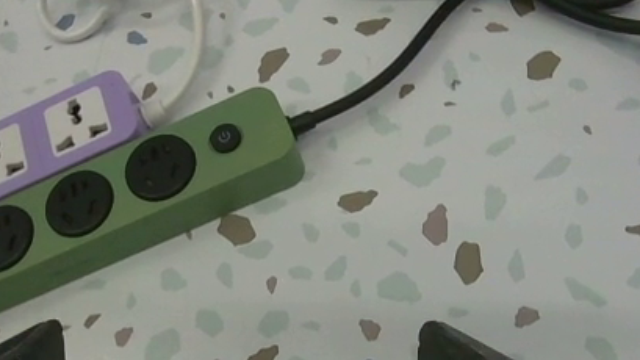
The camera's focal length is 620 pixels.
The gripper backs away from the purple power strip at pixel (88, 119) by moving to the right.
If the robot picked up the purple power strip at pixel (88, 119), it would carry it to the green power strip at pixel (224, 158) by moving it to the right in the frame.
